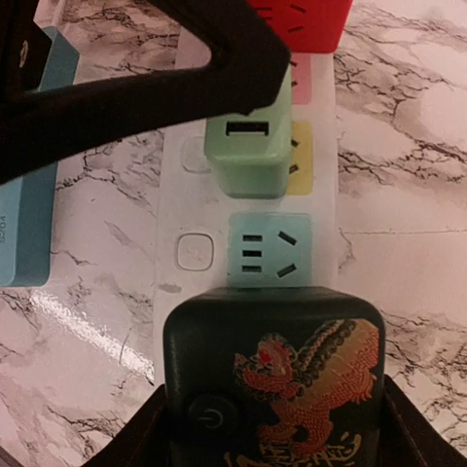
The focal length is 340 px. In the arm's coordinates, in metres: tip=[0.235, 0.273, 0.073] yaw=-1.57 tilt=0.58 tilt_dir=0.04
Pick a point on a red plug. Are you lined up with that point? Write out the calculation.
Red plug: at (308, 24)
Where the gripper would land: (267, 401)
Offset right in the picture: about 0.019 m
Offset up in the picture: about 0.141 m
Picture right, in the arm's axes = (cos(yaw), sin(yaw)) = (cos(-1.57), sin(-1.57)) = (0.001, -1.000)
Picture up, in the arm's axes = (-sin(yaw), cos(yaw)) = (1.000, 0.001)
Move = offset right * picture right + offset up * picture up = 0.019 * (0.001, -1.000) + 0.141 * (1.000, 0.001) = (0.141, -0.019) m
New position = tip + move = (0.235, 0.273) + (0.141, -0.019) = (0.376, 0.254) m
Length of the move = sqrt(0.141^2 + (-0.019)^2) = 0.142 m
Lined up (within 0.02 m)? 0.142 >= 0.02, so no
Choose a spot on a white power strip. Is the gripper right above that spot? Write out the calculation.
White power strip: at (195, 209)
Where the gripper would land: (267, 401)
Offset right in the picture: about -0.030 m
Offset up in the picture: about 0.065 m
Picture right, in the arm's axes = (cos(yaw), sin(yaw)) = (cos(-1.57), sin(-1.57)) = (0.001, -1.000)
Picture up, in the arm's axes = (-sin(yaw), cos(yaw)) = (1.000, 0.001)
Move = offset right * picture right + offset up * picture up = -0.030 * (0.001, -1.000) + 0.065 * (1.000, 0.001) = (0.065, 0.030) m
New position = tip + move = (0.235, 0.273) + (0.065, 0.030) = (0.300, 0.303) m
Length of the move = sqrt(0.065^2 + 0.030^2) = 0.072 m
Lined up (within 0.02 m)? 0.072 >= 0.02, so no
